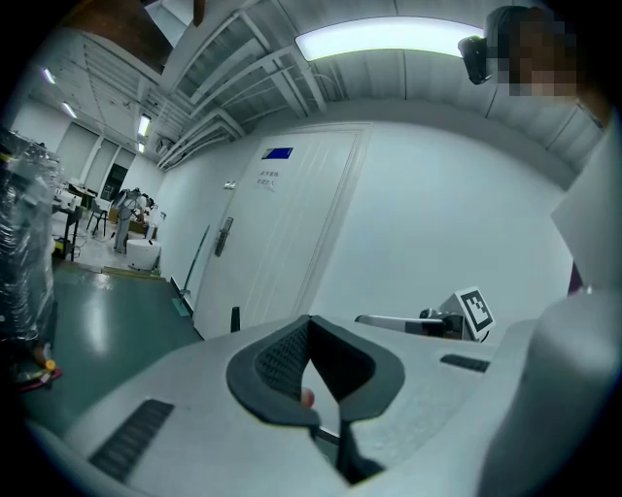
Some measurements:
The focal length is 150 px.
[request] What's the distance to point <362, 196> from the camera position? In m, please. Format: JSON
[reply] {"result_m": 0.802}
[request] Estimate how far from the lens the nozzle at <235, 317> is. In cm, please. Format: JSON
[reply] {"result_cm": 47.5}
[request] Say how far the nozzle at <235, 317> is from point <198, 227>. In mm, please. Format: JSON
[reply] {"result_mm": 1535}
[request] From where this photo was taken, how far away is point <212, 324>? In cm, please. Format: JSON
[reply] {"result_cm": 102.7}
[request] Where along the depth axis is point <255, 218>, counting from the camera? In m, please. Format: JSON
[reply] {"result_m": 1.056}
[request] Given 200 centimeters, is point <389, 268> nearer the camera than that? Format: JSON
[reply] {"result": true}
